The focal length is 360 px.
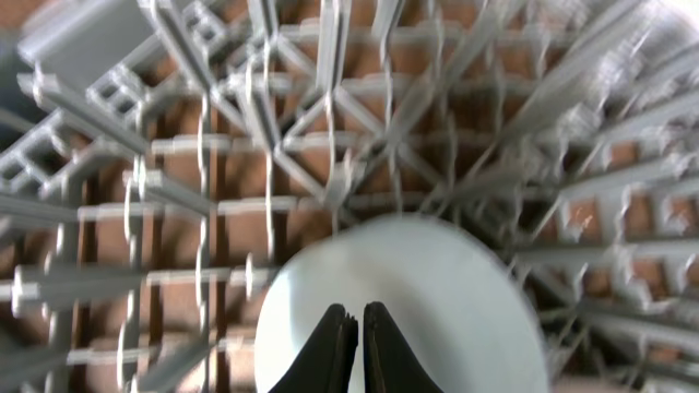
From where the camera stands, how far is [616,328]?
0.188 metres

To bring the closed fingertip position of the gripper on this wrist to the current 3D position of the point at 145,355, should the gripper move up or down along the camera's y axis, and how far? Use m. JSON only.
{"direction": "down", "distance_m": 0.051}

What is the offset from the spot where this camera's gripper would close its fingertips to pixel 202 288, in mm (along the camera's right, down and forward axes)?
(-79, 15, 94)

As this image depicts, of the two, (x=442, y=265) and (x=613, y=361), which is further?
(x=613, y=361)

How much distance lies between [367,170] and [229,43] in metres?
0.119

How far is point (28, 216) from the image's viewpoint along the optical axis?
170 millimetres

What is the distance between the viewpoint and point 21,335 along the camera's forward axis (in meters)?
0.192

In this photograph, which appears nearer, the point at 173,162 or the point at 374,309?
the point at 374,309

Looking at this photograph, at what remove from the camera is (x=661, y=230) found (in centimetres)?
23.9

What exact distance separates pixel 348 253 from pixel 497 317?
5.7 cm

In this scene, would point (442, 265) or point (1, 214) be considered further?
point (1, 214)

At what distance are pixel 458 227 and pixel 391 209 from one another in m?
0.043

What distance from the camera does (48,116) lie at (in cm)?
19.4

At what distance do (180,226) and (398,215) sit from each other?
13.2 cm

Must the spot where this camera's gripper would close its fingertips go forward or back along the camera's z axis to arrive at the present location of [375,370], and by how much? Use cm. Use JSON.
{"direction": "back", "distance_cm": 3.0}

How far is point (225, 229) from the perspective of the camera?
21.7 cm

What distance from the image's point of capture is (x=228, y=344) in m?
0.199

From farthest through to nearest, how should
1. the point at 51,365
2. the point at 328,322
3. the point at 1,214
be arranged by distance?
the point at 51,365, the point at 1,214, the point at 328,322

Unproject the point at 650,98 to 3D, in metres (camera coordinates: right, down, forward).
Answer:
(0.215, -0.071, 0.253)

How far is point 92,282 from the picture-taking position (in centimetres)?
15.1

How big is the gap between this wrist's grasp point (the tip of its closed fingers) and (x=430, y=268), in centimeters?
4.4

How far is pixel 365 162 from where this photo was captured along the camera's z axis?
0.220 m

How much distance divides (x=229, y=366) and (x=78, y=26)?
7.64 inches

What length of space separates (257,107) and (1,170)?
0.511ft

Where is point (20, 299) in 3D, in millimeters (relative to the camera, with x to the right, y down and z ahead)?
(-109, 34, 115)

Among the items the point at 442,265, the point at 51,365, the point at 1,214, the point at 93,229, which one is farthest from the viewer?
the point at 93,229

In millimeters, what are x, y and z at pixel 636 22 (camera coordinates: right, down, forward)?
(139, -85, 172)
